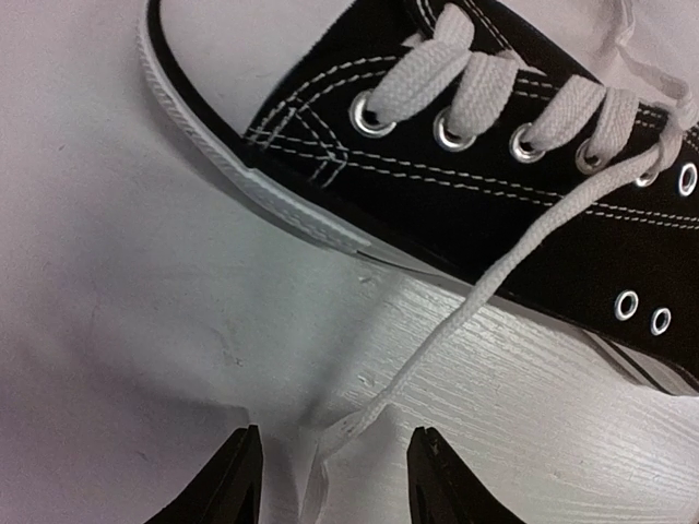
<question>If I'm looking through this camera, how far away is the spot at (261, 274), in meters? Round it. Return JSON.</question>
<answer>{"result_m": 0.10}</answer>
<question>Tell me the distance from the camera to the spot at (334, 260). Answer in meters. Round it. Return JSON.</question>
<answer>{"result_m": 0.11}</answer>
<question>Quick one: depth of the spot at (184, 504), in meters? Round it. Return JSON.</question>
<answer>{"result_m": 0.06}</answer>
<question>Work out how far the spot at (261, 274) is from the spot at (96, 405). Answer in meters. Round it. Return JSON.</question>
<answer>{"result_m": 0.07}</answer>
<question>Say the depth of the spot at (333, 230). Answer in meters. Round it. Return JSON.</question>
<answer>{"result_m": 0.09}</answer>
